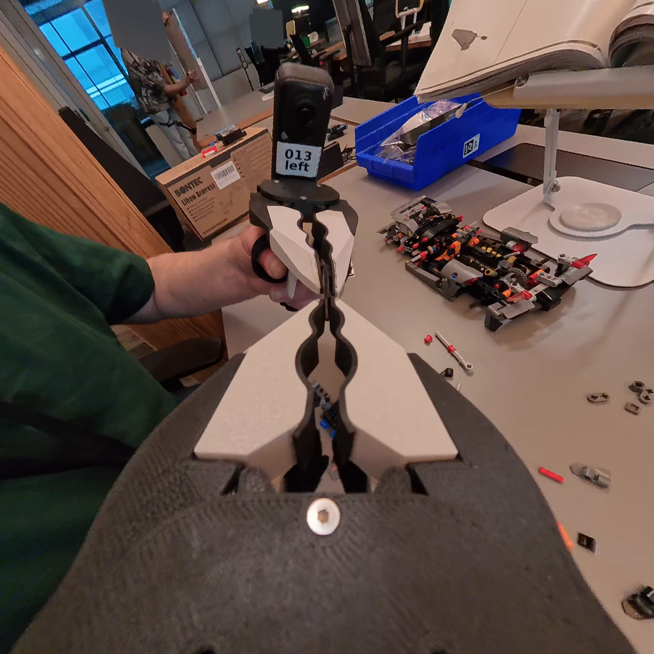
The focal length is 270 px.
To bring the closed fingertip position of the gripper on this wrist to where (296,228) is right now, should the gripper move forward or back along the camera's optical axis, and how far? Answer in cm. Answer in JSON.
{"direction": "forward", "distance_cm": 4.6}

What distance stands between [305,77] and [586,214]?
410 mm

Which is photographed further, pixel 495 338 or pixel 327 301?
pixel 495 338

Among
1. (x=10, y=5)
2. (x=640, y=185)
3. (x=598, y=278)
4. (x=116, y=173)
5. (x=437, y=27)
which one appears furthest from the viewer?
(x=10, y=5)

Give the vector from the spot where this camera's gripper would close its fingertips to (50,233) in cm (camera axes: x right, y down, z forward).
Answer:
(-31.4, -9.2, 15.9)

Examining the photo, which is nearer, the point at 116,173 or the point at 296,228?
the point at 296,228

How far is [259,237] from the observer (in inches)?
9.07

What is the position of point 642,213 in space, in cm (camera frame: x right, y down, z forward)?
(40.8, -14.7, 35.5)

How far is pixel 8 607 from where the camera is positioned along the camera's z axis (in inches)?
6.35

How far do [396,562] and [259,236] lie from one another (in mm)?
243

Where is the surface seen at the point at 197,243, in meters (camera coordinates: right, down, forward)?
(-0.462, -0.299, 0.981)

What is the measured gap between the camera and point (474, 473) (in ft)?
0.198

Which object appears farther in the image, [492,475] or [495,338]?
[495,338]

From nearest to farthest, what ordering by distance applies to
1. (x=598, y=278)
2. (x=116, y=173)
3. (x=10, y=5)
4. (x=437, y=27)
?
(x=598, y=278) < (x=437, y=27) < (x=116, y=173) < (x=10, y=5)

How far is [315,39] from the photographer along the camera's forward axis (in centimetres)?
479.2

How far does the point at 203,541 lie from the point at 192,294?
0.386 metres

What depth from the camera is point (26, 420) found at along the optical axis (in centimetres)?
20.8

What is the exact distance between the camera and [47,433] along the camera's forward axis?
0.715ft

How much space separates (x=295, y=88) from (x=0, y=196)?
616 mm

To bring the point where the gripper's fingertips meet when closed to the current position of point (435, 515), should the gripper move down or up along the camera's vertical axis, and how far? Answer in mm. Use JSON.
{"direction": "down", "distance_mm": 49}

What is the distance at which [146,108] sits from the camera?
3.310 meters

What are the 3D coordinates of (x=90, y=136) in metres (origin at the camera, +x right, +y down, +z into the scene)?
(-0.902, -0.729, 1.048)

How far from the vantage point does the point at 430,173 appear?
0.546 meters

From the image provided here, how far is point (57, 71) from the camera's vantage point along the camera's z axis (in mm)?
3945

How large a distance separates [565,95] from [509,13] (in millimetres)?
120

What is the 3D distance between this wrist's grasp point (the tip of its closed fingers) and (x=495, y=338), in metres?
0.252

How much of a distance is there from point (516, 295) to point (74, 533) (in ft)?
1.404
